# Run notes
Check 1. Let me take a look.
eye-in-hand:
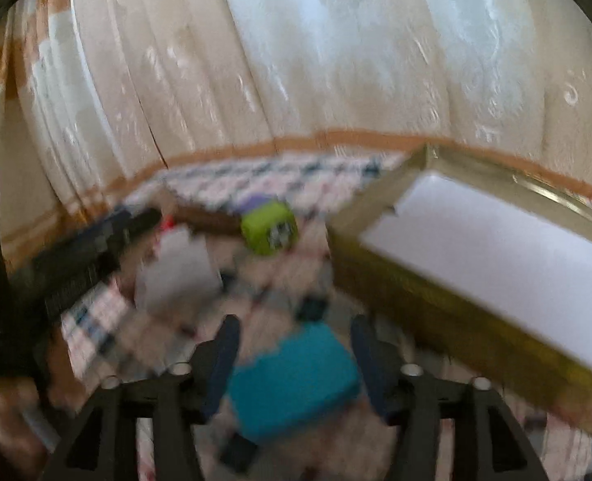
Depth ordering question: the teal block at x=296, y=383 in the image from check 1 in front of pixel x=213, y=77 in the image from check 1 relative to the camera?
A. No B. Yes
B.
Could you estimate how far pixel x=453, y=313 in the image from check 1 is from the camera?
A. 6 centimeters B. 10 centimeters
B.
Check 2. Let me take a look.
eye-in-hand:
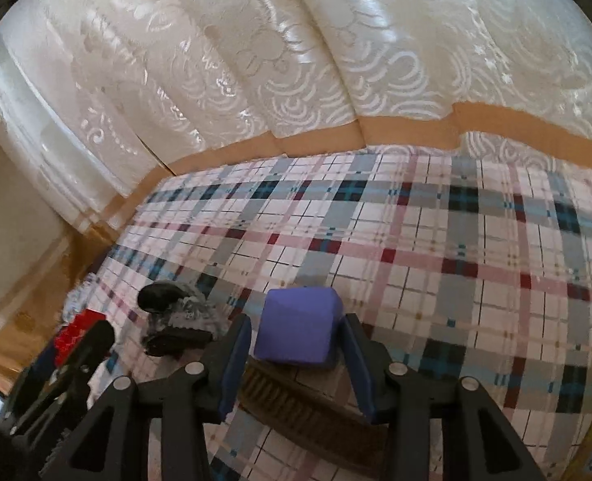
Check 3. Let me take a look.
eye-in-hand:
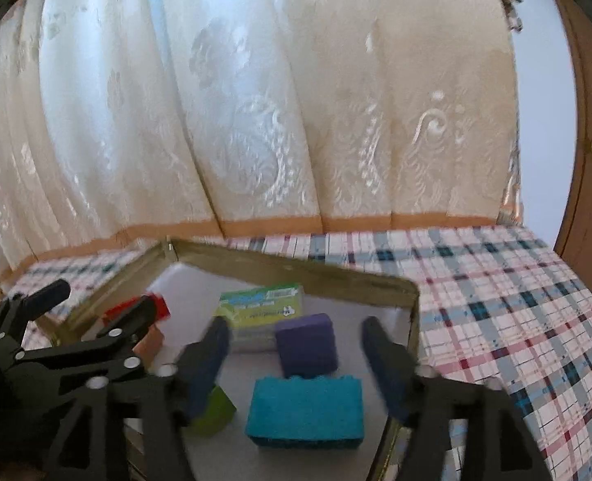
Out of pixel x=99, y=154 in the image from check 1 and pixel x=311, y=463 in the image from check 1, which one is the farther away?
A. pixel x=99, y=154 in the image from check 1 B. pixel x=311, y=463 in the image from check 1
A.
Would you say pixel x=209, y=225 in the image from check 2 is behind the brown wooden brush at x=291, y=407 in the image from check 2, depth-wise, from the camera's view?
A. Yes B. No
A.
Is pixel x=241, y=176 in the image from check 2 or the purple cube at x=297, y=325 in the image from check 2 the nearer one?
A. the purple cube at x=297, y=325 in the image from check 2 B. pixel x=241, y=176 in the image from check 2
A.
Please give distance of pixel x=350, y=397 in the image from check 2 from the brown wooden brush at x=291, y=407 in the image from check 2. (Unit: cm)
3 centimeters
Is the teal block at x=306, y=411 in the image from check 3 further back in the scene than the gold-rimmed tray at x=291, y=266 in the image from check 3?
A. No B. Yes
A.
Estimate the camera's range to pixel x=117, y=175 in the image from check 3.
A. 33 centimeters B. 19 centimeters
A.
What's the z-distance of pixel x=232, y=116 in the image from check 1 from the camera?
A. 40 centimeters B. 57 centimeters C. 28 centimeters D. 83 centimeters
A.
